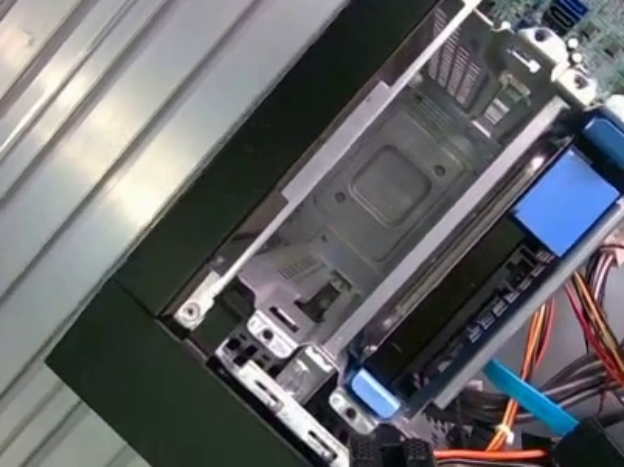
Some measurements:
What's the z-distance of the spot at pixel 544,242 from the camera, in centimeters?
18.3 centimeters

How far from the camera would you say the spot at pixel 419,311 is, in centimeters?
19.4 centimeters

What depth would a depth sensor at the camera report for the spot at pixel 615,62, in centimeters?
30.7 centimeters

